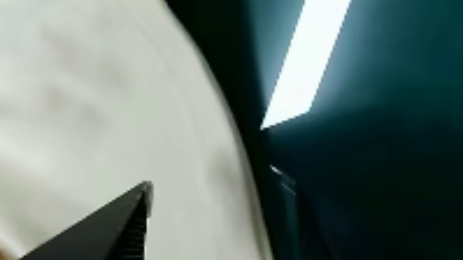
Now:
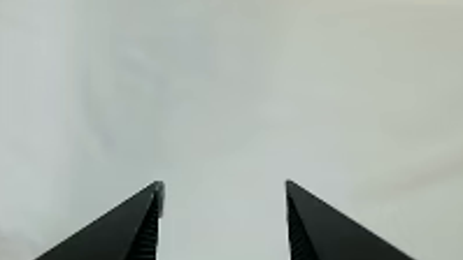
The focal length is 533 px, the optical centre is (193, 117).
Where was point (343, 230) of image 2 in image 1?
on the gripper
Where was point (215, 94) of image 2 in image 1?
out of view
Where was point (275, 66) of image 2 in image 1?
out of view
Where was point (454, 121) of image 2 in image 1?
out of view
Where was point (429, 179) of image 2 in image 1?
out of view
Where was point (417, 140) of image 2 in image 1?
out of view
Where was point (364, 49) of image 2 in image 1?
out of view
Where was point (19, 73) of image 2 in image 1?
out of view
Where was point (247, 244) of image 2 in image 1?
out of view
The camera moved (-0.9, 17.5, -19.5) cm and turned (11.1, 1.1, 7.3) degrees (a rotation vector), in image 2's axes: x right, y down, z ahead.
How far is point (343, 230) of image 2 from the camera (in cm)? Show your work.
Same point in image 1: it moves with the camera, so can't triangulate
Estimated depth ≈ 13.4 cm
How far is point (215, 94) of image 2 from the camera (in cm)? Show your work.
Same point in image 1: out of view, so can't triangulate
Estimated depth ≈ 41.7 cm
